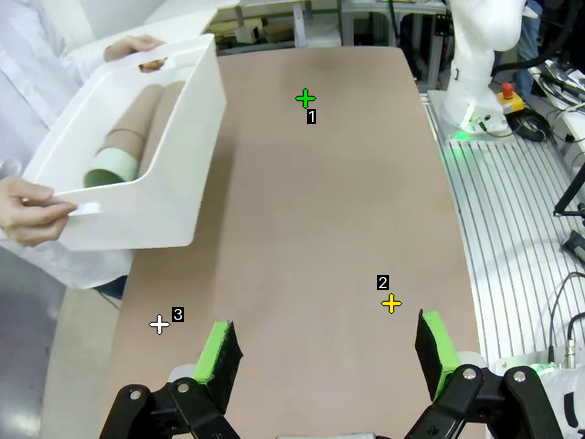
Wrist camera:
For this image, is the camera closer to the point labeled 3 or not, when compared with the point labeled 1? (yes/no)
yes
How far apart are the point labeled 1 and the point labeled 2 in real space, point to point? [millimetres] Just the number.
541
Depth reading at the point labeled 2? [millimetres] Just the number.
485
